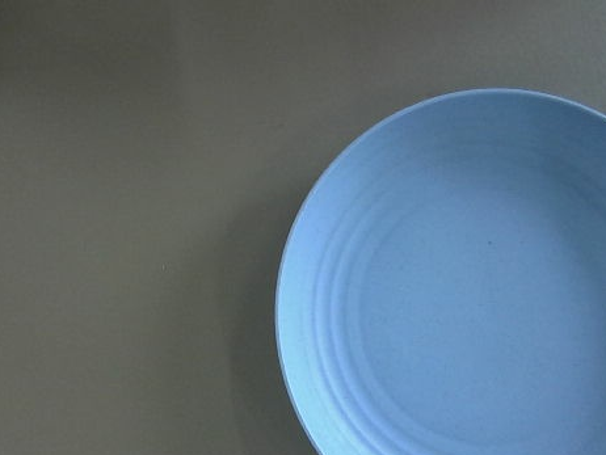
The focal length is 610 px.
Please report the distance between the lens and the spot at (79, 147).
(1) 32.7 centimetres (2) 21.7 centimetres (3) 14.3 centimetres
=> 1
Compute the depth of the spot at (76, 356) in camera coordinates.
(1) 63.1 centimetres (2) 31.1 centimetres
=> 2
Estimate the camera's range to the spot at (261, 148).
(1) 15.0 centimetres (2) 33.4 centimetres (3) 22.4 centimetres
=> 2
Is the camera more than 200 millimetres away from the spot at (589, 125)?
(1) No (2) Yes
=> 2
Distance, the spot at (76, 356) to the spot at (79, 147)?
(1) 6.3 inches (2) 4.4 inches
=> 2
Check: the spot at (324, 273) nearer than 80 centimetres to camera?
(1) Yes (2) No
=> 1
